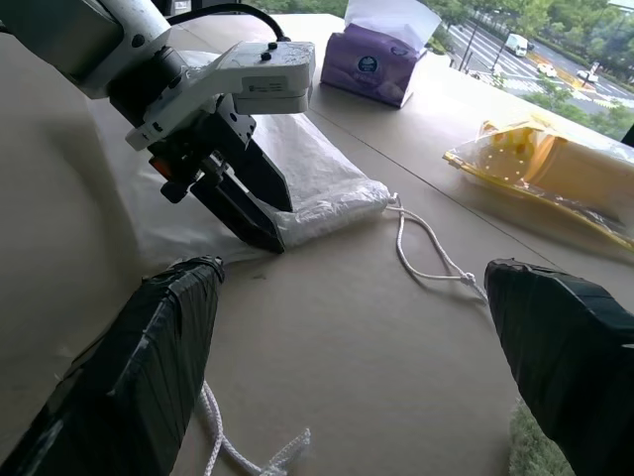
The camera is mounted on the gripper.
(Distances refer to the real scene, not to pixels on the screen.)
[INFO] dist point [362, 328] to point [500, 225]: 199mm.
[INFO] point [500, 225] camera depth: 367mm.
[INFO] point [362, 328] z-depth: 250mm.
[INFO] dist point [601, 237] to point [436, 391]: 292mm.
